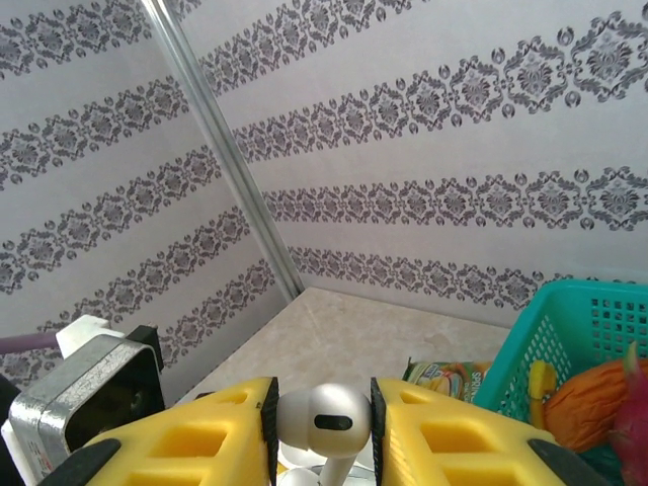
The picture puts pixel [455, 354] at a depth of 567 millimetres.
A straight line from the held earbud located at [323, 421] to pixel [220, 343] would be 795 millimetres long.
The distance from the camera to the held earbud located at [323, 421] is 85 millimetres.
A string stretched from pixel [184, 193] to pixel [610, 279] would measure 681 millimetres.
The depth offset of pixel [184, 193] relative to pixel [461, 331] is 157 millimetres.
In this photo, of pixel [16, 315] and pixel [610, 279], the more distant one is pixel [16, 315].
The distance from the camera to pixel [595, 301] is 444 millimetres.
